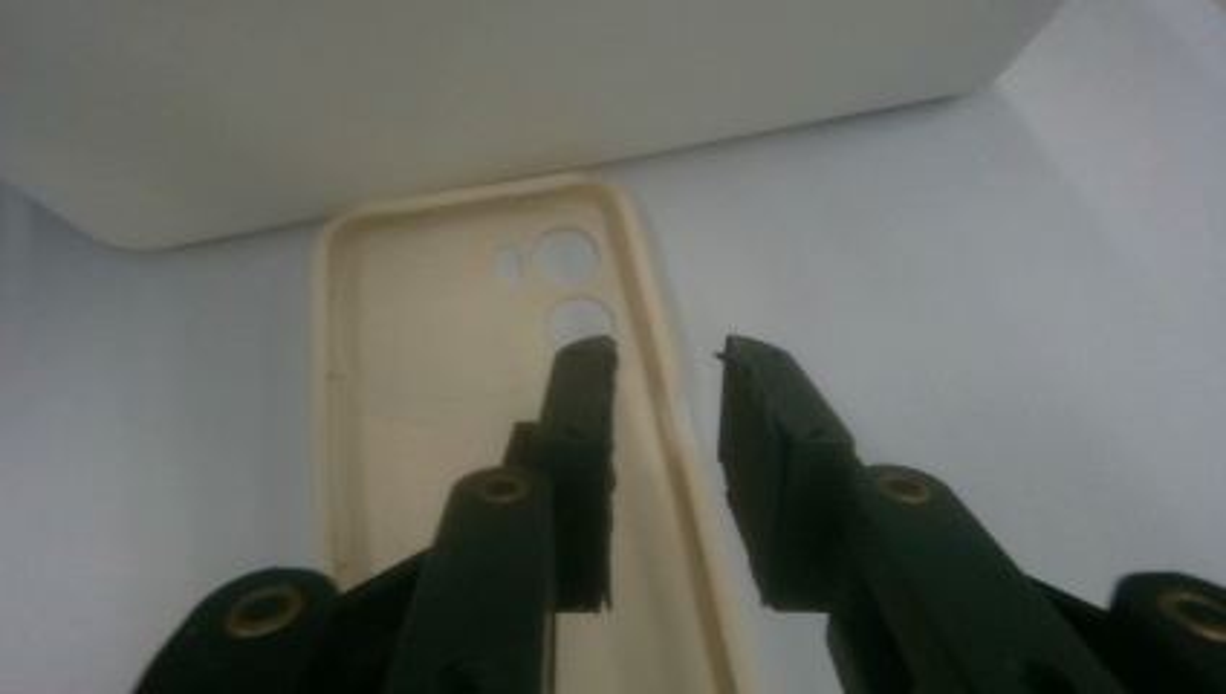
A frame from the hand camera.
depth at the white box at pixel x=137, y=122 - 0.123 meters
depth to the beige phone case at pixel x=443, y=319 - 0.162 meters
